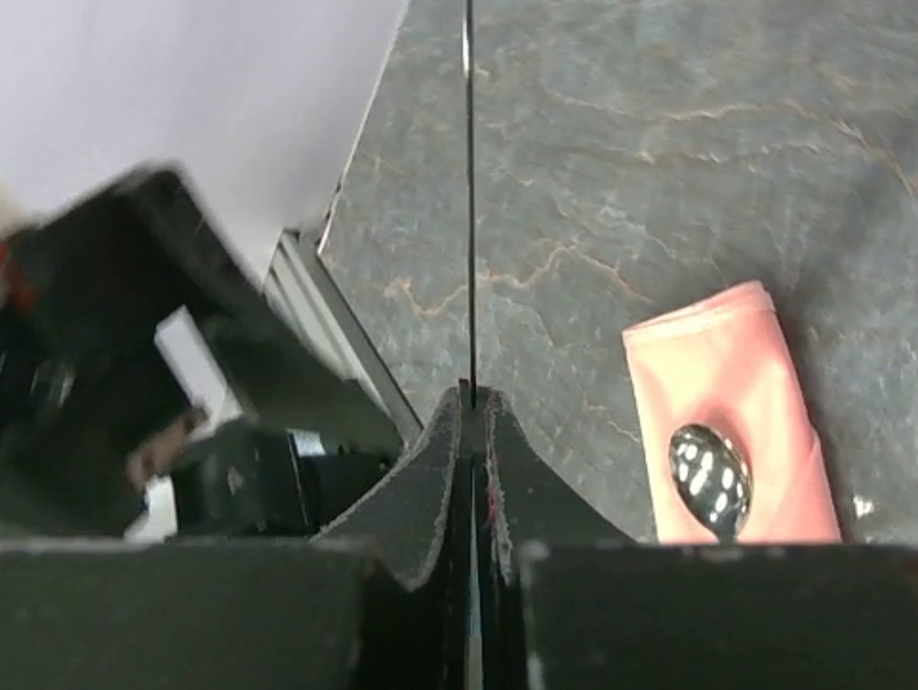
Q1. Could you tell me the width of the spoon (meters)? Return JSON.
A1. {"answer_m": 0.032}

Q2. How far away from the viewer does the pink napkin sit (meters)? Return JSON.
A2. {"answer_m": 0.325}

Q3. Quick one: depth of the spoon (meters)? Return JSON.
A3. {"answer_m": 0.311}

